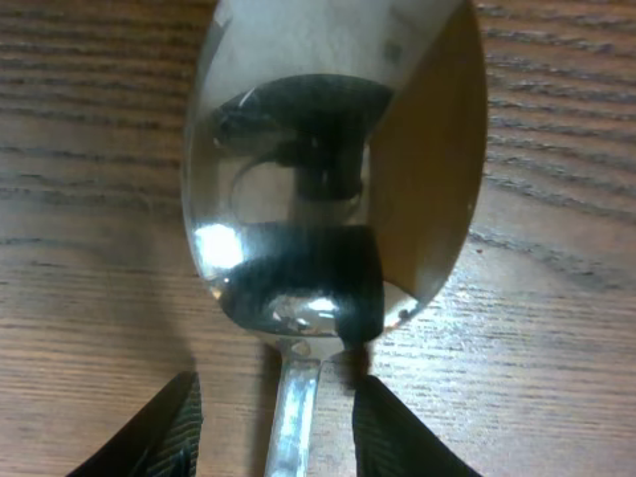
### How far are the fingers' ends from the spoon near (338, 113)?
2.5 inches

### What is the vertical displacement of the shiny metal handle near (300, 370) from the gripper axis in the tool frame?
Up: 0.3 inches

